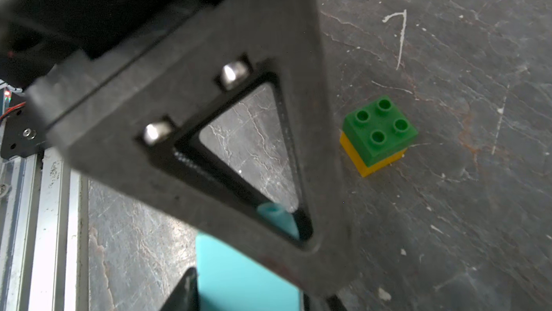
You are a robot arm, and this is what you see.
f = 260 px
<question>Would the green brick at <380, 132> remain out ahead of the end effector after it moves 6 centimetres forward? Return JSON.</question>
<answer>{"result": true}</answer>
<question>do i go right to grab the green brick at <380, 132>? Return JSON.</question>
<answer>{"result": true}</answer>
